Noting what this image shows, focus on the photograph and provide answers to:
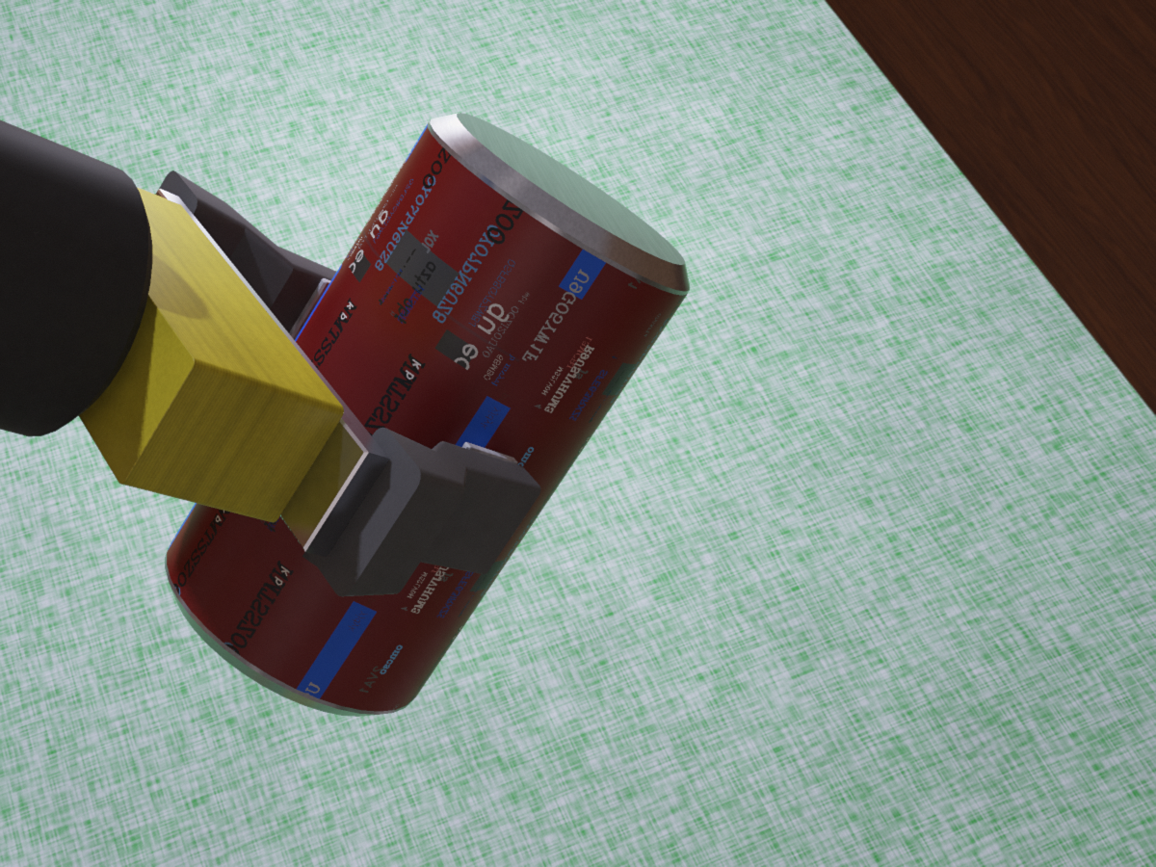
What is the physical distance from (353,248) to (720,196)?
0.55m

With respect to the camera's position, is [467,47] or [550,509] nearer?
[550,509]

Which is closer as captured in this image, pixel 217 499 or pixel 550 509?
pixel 217 499

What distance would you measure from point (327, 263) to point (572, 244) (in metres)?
0.54

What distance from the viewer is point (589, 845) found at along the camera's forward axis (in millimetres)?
668

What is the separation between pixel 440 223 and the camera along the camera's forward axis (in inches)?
13.27

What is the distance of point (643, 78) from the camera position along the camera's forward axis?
938 mm

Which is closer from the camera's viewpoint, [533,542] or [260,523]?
[260,523]

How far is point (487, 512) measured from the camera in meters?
0.33

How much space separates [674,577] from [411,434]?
1.355 ft

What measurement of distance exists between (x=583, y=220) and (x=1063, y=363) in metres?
0.54

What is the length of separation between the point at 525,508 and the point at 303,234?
553 millimetres

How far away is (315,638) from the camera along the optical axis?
355 mm

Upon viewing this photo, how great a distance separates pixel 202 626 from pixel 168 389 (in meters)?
0.09

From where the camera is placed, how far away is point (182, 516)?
2.497 feet

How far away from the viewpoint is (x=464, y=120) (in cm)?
35.4

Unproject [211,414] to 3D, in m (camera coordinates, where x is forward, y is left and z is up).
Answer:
(0.290, 0.063, 0.003)

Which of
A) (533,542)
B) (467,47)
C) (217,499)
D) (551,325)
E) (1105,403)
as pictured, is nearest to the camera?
(217,499)

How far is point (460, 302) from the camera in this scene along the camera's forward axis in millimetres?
336

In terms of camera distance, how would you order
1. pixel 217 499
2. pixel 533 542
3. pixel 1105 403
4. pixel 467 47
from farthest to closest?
1. pixel 467 47
2. pixel 1105 403
3. pixel 533 542
4. pixel 217 499

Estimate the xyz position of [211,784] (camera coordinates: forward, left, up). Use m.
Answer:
(0.683, 0.148, -0.142)

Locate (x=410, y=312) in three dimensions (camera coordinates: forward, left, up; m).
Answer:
(0.339, 0.034, 0.024)

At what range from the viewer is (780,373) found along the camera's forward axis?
813mm
